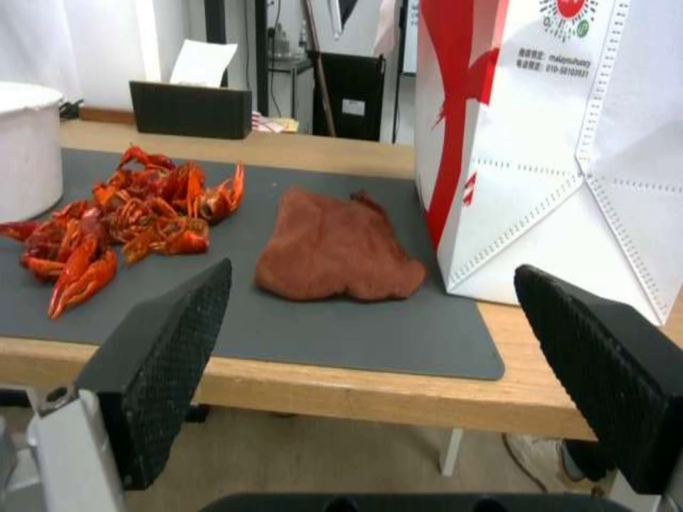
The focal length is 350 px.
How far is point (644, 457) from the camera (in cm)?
7.6
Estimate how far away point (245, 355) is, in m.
0.250
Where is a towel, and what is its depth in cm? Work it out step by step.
Pixel: (338, 246)
Opposite edges: (267, 241), (406, 251)
Size in the image = √((406 − 267)² + (251 − 241)²) = 139 px
Physical size ≈ 14.9 cm
Distance = focal length × physical size ÷ size in the image = 350 × 14.9 ÷ 139 = 37.5 cm
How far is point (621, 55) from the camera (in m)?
0.254
